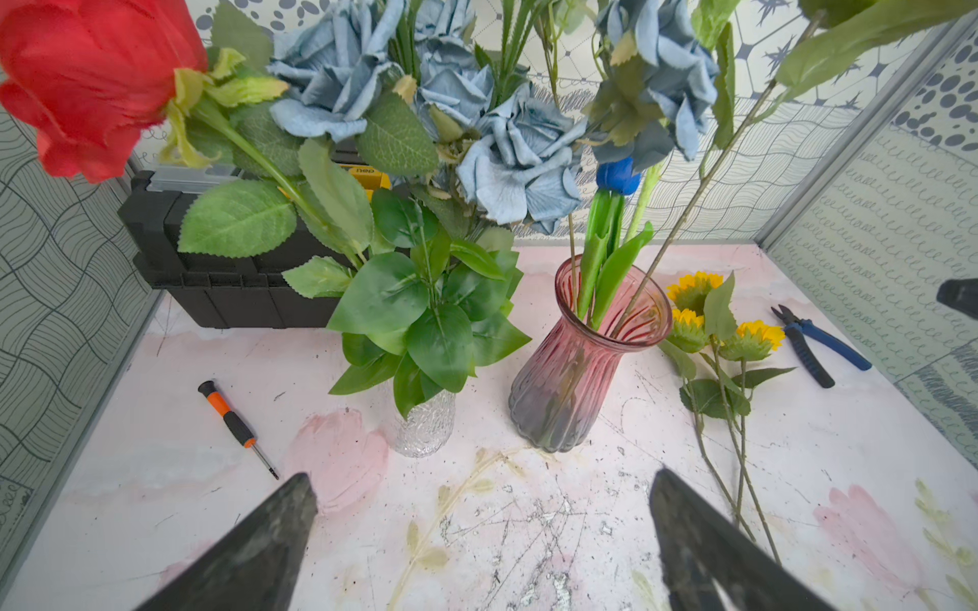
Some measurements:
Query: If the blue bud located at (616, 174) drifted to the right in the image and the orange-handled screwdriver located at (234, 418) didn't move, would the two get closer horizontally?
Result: No
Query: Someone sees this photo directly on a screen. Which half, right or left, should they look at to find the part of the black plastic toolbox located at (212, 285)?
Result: Left
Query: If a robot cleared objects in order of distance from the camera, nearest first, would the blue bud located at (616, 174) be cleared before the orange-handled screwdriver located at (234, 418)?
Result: Yes
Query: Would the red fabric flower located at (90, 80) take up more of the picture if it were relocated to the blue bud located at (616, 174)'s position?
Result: No
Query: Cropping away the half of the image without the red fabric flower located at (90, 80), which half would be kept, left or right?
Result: Left
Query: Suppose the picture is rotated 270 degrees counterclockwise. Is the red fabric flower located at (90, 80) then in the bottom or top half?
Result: Top
